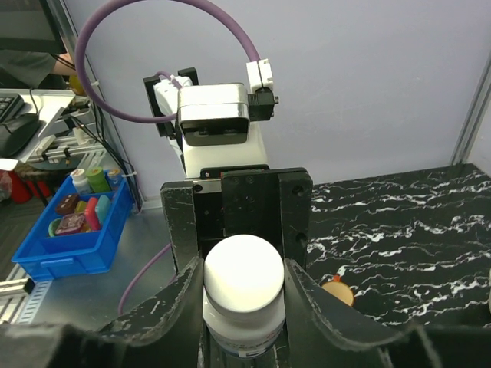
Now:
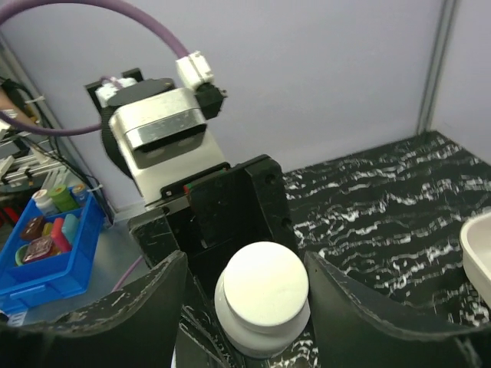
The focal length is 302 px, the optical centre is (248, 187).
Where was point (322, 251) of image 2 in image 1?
[343, 267]
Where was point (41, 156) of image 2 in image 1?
[80, 137]
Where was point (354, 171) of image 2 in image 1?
[383, 193]
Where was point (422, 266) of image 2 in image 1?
[444, 297]
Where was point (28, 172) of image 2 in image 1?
[66, 151]
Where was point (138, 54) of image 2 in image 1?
[191, 52]
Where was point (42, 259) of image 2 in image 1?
[73, 234]
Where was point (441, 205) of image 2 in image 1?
[471, 240]
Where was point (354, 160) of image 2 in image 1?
[384, 182]
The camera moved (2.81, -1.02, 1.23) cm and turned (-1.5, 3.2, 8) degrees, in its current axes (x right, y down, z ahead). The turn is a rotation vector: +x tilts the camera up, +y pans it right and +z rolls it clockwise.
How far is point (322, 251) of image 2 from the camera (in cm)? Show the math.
Match in image 1: (343, 267)
Lens distortion: small
Corrected for the turn = (343, 267) rotated by (1.5, -3.2, -8) degrees = (334, 245)
Parallax in x = 334 − 322 = 12 px
Pixels from centre = 334 − 248 = 86 px
Depth = (focal length × move right − pixels from centre × move ahead) ÷ parallax = (302 × 2.81 − 86 × 1.23) ÷ 12 = (848.62 − 105.78) ÷ 12 = 742.84 ÷ 12 = 61.9 cm
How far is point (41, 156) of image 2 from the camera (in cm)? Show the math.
Match in image 1: (80, 137)
Lens distortion: small
Corrected for the turn = (80, 137) rotated by (1.5, -3.2, -8) degrees = (50, 153)
Parallax in x = 50 − 41 = 9 px, too small to triangulate
Depth ≈ 94.9 cm
